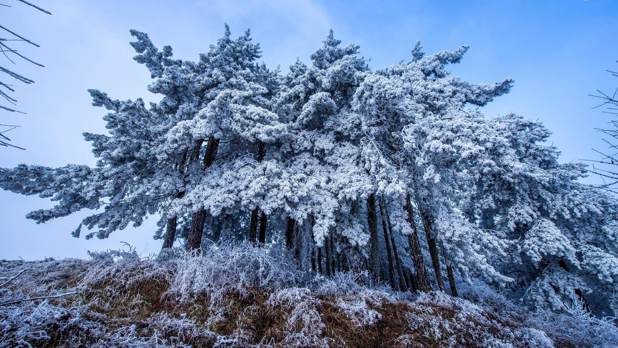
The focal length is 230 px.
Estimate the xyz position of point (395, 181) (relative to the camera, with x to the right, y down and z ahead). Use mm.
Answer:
(2838, 233, 7566)

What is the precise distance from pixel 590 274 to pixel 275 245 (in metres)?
13.9

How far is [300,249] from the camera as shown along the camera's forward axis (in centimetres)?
952

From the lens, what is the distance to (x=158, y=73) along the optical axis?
388 inches

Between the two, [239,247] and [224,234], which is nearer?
[239,247]

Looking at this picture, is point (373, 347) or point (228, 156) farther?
point (228, 156)

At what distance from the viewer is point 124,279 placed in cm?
460

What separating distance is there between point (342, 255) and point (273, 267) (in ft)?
17.5

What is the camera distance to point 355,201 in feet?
34.2

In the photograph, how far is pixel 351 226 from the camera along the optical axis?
8.98 m

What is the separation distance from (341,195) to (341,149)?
242cm

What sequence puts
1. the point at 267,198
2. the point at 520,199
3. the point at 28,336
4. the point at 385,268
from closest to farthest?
the point at 28,336, the point at 267,198, the point at 520,199, the point at 385,268

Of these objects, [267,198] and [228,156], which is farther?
[228,156]

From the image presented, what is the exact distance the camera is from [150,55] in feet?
30.9

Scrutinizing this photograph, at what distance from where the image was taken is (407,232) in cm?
802

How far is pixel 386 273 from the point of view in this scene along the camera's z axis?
15.8 m

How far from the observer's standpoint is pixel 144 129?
872 centimetres

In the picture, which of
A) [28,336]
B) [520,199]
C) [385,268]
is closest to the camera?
[28,336]

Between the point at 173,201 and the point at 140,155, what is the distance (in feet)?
7.12

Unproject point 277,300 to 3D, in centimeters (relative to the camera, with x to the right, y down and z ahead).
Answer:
(-61, 243, 443)

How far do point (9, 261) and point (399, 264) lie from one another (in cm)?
1771

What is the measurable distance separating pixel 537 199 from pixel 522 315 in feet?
24.1

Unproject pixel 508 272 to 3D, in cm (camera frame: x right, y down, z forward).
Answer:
(1113, 550, 1284)
